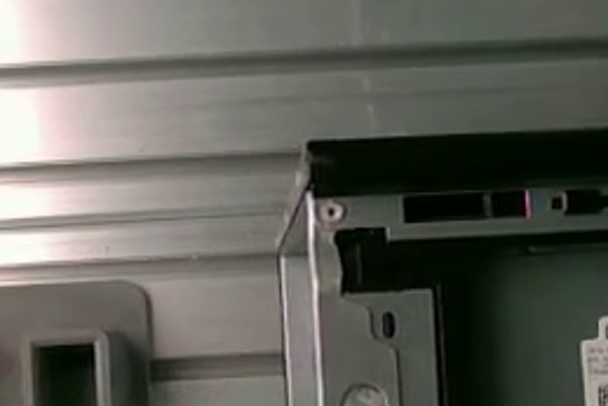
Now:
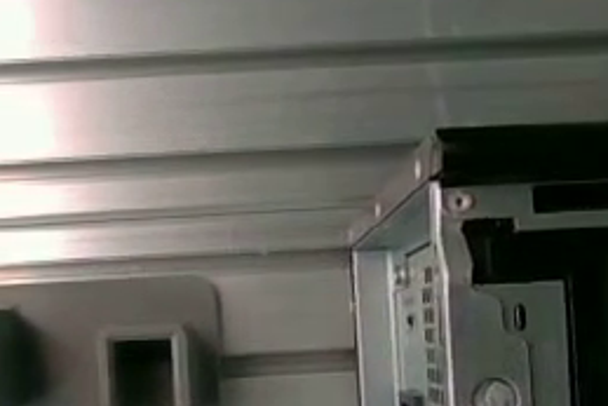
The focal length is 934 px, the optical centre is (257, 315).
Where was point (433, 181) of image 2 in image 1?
[307, 192]
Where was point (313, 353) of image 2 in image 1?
[244, 356]
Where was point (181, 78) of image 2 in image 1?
[114, 85]
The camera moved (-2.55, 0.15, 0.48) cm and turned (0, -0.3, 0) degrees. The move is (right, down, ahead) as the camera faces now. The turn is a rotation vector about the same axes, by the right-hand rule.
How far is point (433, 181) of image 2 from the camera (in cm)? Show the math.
Match in image 1: (307, 192)
Lens distortion: small
Corrected for the turn = (307, 192) rotated by (0, 0.3, 0) degrees = (312, 192)
Disparity in x = 312 - 433 = -121 px
Pixels from centre = 312 - 257 = 55 px
Depth = (focal length × move right - pixels from centre × move ahead) / disparity = (934 × (-2.55) - 55 × 0.48) / (-121) = (-2381.7 - 26.4) / (-121) = -2408.1 / (-121) = 19.9 cm
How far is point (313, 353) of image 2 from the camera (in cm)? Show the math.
Match in image 1: (244, 356)
Lens distortion: small
Corrected for the turn = (244, 356) rotated by (0, 0.3, 0) degrees = (249, 356)
Disparity in x = 249 - 313 = -64 px
Pixels from centre = 249 - 257 = -8 px
Depth = (focal length × move right - pixels from centre × move ahead) / disparity = (934 × (-2.55) - (-8) × 0.48) / (-64) = (-2381.7 - (-3.84)) / (-64) = -2377.86 / (-64) = 37.2 cm
